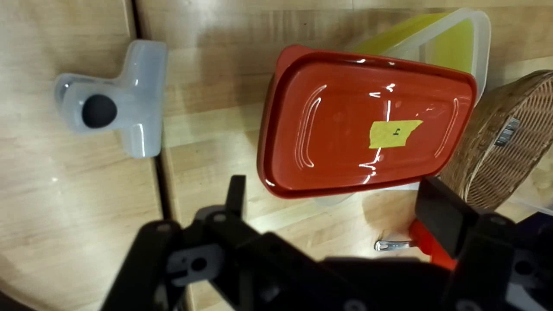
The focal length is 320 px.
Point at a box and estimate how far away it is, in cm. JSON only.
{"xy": [453, 45], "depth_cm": 34.0}
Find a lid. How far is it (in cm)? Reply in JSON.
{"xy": [337, 125], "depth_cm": 24.3}
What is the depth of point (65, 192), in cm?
24.4
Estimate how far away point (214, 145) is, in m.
0.290
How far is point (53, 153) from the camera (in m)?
0.229
